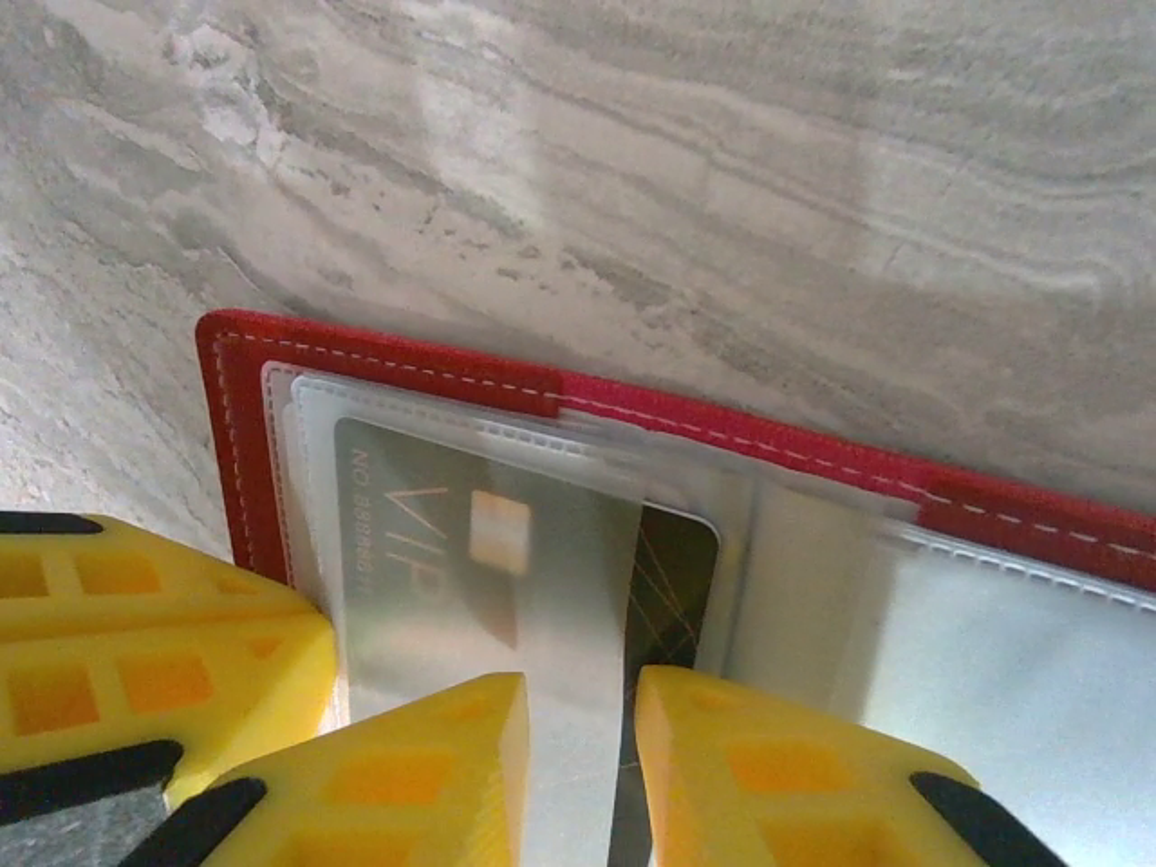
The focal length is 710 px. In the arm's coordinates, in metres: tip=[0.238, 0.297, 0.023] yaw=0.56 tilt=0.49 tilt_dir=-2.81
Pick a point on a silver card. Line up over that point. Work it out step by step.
Silver card: pixel (452, 560)
Where the gripper would land: (599, 686)
Error right in the picture ≈ -0.022 m
Error up in the picture ≈ 0.015 m
Picture right, in the arm's axes = (cos(yaw), sin(yaw)) = (cos(0.56), sin(0.56)) = (0.847, 0.531)
Picture up, in the arm's axes = (-sin(yaw), cos(yaw)) = (-0.531, 0.847)
Move = error right × picture right + error up × picture up = -0.022 × (0.847, 0.531) + 0.015 × (-0.531, 0.847) = (-0.027, 0.001) m
Target = tip + move = (0.238, 0.297) + (-0.027, 0.001) = (0.211, 0.298) m
Length of the move = √((-0.027)² + 0.001²) = 0.027 m
Lined up before the move (within 0.02 m)? 0.027 ≥ 0.02, so no
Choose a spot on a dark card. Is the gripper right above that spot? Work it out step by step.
Dark card: pixel (678, 578)
Where the gripper would land: (599, 686)
Error right in the picture ≈ 0.011 m
Error up in the picture ≈ 0.019 m
Picture right, in the arm's axes = (cos(yaw), sin(yaw)) = (cos(0.56), sin(0.56)) = (0.847, 0.531)
Picture up, in the arm's axes = (-sin(yaw), cos(yaw)) = (-0.531, 0.847)
Move = error right × picture right + error up × picture up = 0.011 × (0.847, 0.531) + 0.019 × (-0.531, 0.847) = (-0.001, 0.022) m
Target = tip + move = (0.238, 0.297) + (-0.001, 0.022) = (0.237, 0.319) m
Length of the move = √((-0.001)² + 0.022²) = 0.022 m
Lined up (within 0.02 m)? 0.022 ≥ 0.02, so no
